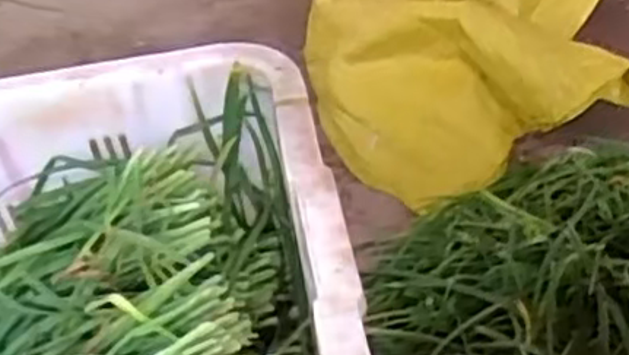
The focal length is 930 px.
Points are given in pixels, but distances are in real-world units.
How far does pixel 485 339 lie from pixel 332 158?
47.6 cm

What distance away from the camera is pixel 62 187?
74.7cm

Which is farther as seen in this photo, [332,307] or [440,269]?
[440,269]

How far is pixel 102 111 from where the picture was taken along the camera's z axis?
29.71 inches

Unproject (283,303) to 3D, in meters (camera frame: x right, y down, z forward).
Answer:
(-0.023, 0.099, 0.752)

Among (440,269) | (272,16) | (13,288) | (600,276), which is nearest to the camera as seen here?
(13,288)

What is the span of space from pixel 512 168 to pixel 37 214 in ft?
1.954

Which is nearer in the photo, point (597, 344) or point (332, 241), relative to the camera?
point (332, 241)

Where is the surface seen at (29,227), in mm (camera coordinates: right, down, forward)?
(-222, 39, 787)

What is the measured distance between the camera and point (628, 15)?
136.2 cm

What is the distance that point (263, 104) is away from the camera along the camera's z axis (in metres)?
0.732

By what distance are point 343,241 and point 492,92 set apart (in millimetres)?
674

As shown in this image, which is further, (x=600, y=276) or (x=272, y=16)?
(x=272, y=16)

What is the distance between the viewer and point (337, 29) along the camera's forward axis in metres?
1.201

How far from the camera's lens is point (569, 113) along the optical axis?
1.129 metres

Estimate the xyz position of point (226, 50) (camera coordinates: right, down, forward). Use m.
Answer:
(-0.066, -0.099, 0.744)

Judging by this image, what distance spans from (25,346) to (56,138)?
163 millimetres

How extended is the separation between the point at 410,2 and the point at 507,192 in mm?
295

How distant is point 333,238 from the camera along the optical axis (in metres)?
0.566

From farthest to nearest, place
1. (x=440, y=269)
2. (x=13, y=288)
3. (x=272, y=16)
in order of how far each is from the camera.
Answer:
(x=272, y=16)
(x=440, y=269)
(x=13, y=288)

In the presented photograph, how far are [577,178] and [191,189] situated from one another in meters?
0.474

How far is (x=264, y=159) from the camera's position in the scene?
2.570ft

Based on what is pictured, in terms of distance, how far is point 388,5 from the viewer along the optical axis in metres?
1.197
